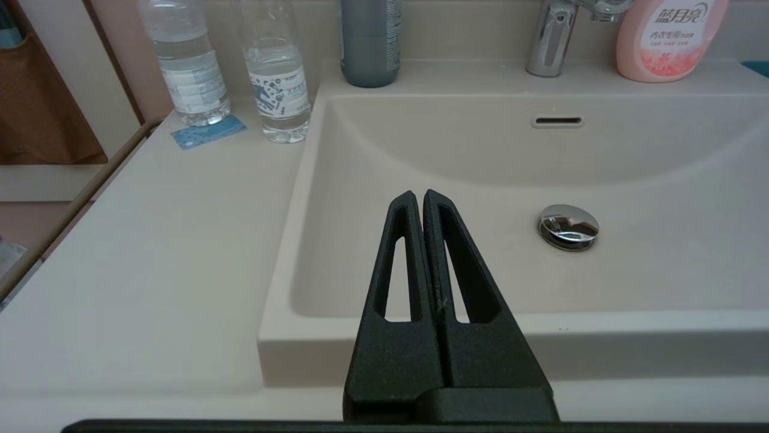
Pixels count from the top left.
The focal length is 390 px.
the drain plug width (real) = 0.06 m
